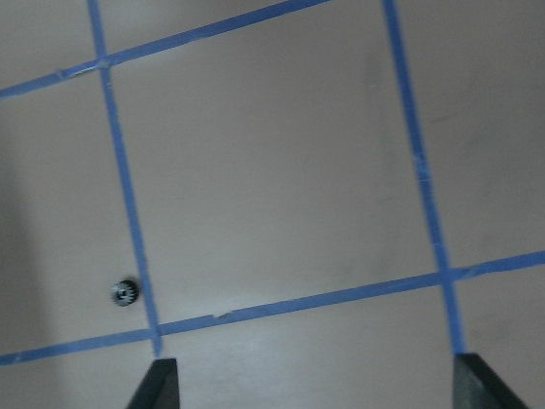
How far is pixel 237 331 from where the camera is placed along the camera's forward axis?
0.383 metres

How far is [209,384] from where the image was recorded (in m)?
0.389

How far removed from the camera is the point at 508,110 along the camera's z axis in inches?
13.34

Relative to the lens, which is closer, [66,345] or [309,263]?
[309,263]

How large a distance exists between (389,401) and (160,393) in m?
0.290

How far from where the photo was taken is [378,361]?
0.364 metres

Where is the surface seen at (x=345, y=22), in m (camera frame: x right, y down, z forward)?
(0.058, -0.144, 0.357)

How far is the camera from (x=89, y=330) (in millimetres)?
407

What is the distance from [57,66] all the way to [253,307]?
0.273 meters

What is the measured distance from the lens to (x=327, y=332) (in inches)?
14.56

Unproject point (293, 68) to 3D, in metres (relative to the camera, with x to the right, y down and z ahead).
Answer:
(0.017, -0.110, 0.366)

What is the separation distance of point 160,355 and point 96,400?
75 millimetres

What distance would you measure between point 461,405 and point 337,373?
244 millimetres

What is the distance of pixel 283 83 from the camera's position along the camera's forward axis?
0.368m

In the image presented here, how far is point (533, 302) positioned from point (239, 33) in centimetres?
31.4

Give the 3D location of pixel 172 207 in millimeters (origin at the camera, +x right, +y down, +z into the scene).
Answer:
(-85, 3, 389)

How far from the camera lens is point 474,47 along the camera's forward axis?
13.43 inches

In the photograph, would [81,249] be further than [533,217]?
Yes

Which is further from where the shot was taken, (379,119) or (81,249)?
(81,249)

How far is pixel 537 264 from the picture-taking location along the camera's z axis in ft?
1.114

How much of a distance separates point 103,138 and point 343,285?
0.790 ft
